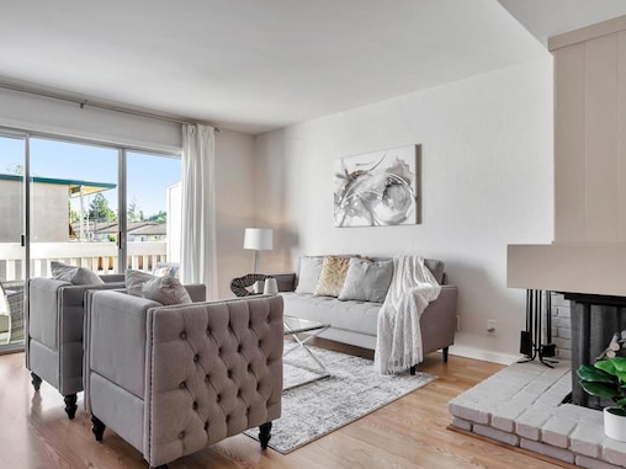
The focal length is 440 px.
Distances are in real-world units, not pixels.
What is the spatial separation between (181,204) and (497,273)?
11.6 feet

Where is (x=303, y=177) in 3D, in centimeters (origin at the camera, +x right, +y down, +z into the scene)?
(-12, -71, 548)

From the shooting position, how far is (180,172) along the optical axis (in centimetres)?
544

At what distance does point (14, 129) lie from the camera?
13.3 feet

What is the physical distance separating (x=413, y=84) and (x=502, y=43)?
957 mm

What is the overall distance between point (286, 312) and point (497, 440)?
2445 mm

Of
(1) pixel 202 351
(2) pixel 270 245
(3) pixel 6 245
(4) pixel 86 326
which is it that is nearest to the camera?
(1) pixel 202 351

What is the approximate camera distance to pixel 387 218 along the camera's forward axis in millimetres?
4593

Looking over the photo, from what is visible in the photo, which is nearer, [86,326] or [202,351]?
[202,351]

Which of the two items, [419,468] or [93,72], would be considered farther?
[93,72]

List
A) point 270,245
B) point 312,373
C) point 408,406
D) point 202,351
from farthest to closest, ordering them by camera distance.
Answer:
point 270,245 → point 312,373 → point 408,406 → point 202,351

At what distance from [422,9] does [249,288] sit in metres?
3.10

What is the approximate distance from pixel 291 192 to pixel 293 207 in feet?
0.64

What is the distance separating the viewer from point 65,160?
4464mm

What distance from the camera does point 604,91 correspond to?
2344mm

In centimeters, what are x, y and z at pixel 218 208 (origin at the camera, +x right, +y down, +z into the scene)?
(-124, -34, 569)

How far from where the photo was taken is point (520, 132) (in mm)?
3747

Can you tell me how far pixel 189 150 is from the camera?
5.27 meters

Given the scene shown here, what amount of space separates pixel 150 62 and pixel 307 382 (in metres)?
2.81

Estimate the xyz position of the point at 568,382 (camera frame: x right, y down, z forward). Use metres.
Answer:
(1.62, 0.94, 2.87)

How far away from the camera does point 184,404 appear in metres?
1.83

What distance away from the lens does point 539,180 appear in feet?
11.9

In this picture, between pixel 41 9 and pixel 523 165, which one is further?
pixel 523 165
